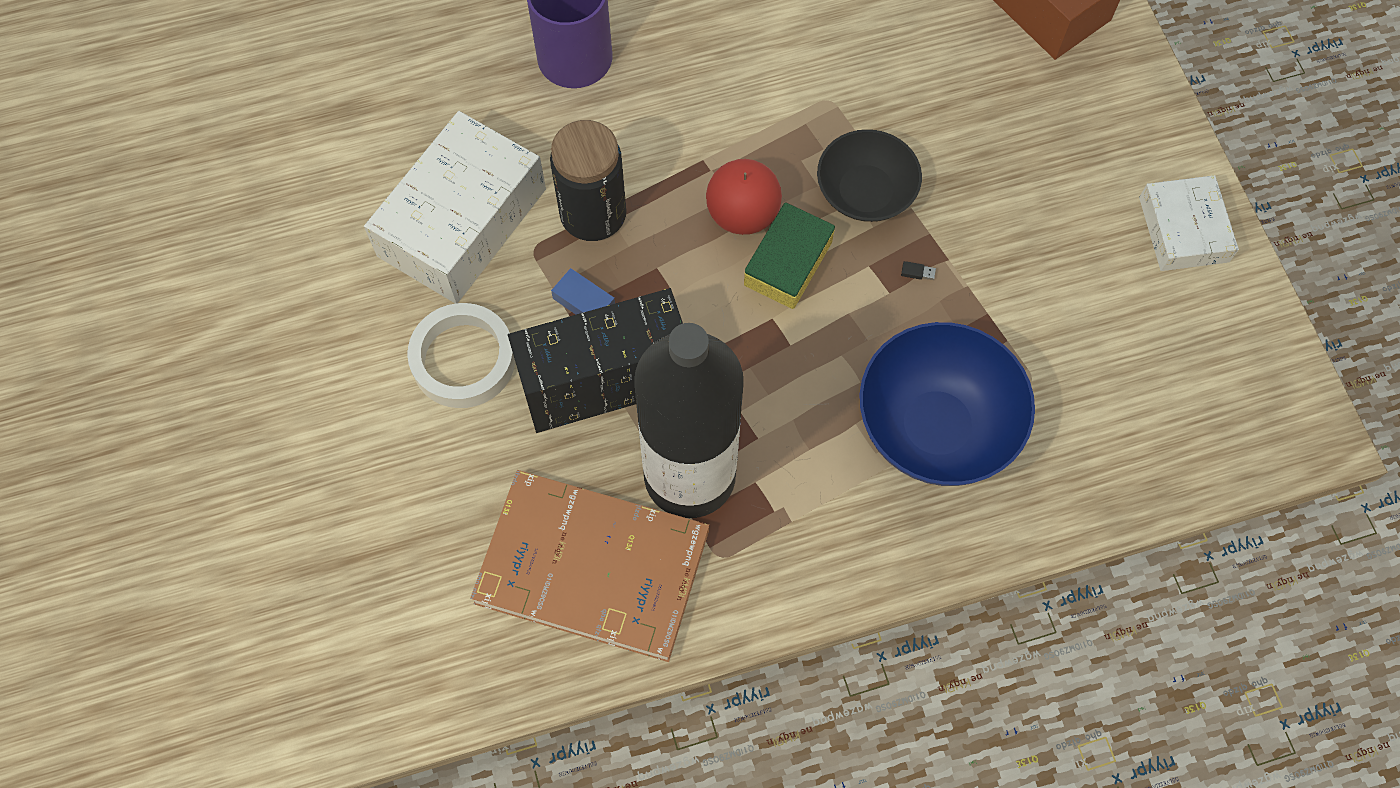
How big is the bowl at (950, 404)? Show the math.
Physical size ≈ 16.2 cm
Opposite edges: (860, 404), (1034, 404)
Size in the image = 1034 - 860 = 174 px
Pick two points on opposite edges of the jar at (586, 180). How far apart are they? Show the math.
Physical size ≈ 6.7 cm
Opposite edges: (554, 183), (623, 177)
Size in the image = √((623 - 554)² + (183 - 177)²) = 69 px
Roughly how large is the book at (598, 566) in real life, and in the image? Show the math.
Physical size ≈ 18.9 cm
Opposite edges: (493, 535), (689, 593)
Size in the image = √((689 - 493)² + (593 - 535)²) = 204 px
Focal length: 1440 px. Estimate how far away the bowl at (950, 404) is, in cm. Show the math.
Depth = focal length × physical size / size in the image = 1440 × 16.2 / 174 = 134.1 cm
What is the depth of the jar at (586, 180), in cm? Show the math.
Depth = focal length × physical size / size in the image = 1440 × 6.7 / 69 = 139.8 cm
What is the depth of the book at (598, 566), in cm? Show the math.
Depth = focal length × physical size / size in the image = 1440 × 18.9 / 204 = 133.4 cm
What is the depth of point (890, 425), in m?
1.381
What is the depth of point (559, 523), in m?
1.329
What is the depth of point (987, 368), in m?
1.382
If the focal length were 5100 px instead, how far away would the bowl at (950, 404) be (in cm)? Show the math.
Depth = focal length × physical size / size in the image = 5100 × 16.2 / 174 = 474.8 cm
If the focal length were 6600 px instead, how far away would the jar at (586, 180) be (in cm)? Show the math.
Depth = focal length × physical size / size in the image = 6600 × 6.7 / 69 = 640.9 cm
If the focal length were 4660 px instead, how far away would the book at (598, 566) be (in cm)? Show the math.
Depth = focal length × physical size / size in the image = 4660 × 18.9 / 204 = 431.7 cm
